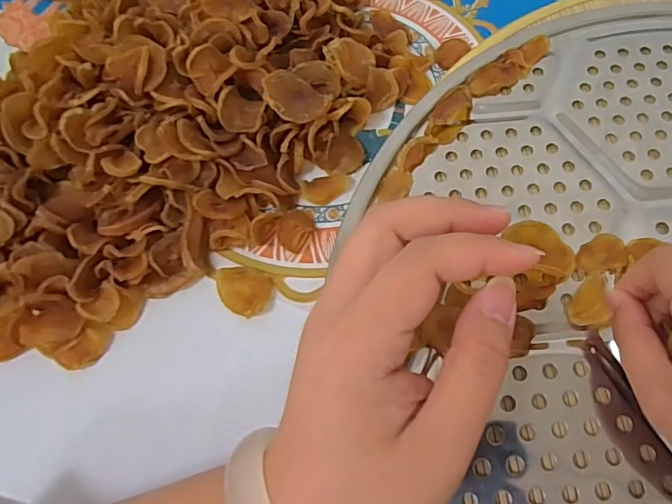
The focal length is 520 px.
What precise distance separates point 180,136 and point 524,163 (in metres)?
0.211

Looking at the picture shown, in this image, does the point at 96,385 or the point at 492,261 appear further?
the point at 96,385

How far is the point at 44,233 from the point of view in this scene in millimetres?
342

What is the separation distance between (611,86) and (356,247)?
24.4cm

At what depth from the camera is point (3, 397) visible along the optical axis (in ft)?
1.119

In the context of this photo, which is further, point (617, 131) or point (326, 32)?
point (326, 32)

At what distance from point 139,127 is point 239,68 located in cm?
7.2

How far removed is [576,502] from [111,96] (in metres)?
0.360

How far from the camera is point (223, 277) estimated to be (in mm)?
334

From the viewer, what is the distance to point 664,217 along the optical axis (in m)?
0.283

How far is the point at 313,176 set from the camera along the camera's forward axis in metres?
0.355

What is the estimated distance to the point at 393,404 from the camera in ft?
0.581

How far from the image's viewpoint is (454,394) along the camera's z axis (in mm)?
180

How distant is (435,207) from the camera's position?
191 mm

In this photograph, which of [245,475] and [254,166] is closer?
[245,475]

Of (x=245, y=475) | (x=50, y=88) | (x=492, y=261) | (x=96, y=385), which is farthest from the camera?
(x=50, y=88)

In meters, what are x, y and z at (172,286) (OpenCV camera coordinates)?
(-0.094, 0.018, 0.346)

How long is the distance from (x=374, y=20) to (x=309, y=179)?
0.449 feet

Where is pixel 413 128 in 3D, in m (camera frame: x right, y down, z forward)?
(0.052, -0.082, 0.339)

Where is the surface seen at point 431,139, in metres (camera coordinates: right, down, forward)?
(0.061, -0.072, 0.325)

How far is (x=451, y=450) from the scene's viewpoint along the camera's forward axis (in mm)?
178

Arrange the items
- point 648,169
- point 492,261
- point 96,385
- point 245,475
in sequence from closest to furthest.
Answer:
point 492,261 < point 245,475 < point 648,169 < point 96,385

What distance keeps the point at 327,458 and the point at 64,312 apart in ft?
0.723
